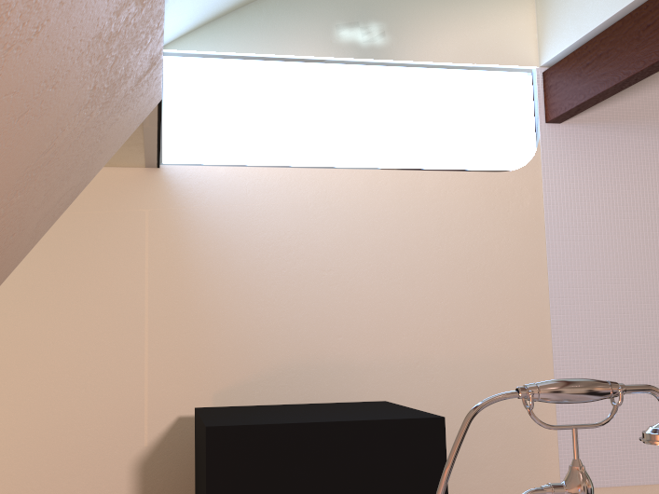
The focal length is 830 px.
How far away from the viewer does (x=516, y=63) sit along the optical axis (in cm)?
455

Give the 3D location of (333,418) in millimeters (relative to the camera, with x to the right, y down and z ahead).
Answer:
(13, 635, 3046)

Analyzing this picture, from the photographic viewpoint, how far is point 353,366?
4127mm

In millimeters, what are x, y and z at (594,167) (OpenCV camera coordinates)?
(1447, -435, 4540)

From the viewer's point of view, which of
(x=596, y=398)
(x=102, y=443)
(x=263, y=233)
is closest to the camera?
(x=596, y=398)

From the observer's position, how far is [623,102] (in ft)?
15.2

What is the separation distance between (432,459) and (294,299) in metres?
1.32

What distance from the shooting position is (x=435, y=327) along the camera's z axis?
4.23 m

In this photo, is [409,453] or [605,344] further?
[605,344]

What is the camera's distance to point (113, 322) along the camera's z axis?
12.8 ft

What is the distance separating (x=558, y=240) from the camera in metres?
4.43

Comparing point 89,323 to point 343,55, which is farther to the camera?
point 343,55

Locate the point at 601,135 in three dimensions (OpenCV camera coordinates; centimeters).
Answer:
(150, -61, 458)

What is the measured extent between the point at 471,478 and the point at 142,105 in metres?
3.22

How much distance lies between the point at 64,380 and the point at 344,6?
238 cm

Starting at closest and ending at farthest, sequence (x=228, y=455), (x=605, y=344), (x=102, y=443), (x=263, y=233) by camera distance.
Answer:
(x=228, y=455), (x=102, y=443), (x=263, y=233), (x=605, y=344)

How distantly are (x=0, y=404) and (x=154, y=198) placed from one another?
1193 mm

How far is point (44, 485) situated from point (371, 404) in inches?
61.2

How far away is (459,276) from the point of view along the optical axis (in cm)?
429

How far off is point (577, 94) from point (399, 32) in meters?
0.99

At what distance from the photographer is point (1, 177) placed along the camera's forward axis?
107 cm

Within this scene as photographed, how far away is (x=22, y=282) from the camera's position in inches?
151

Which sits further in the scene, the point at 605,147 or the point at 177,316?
the point at 605,147
